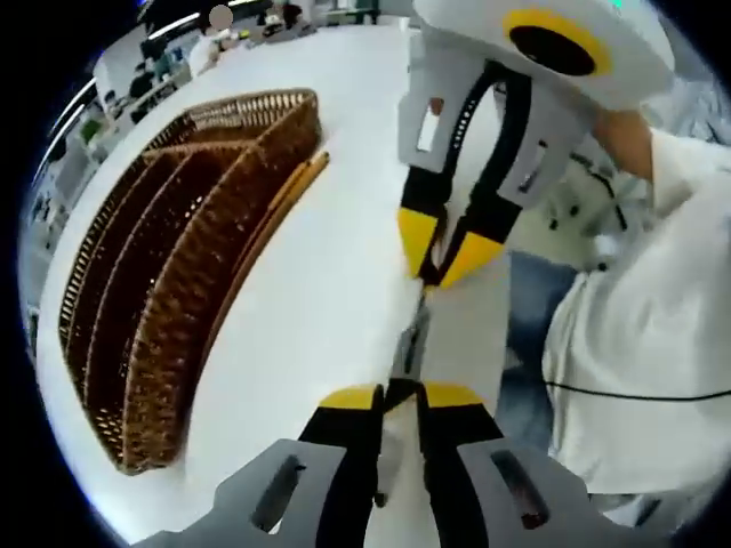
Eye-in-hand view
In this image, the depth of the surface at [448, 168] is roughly 9.9 centimetres.
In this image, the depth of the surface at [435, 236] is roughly 12.5 centimetres.
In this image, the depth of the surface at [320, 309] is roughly 14.1 centimetres.
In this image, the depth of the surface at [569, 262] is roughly 105.9 centimetres.
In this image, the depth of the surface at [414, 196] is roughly 10.9 centimetres.
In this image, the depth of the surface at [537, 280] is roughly 38.0 centimetres.
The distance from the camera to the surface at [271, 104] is 18.7 centimetres.
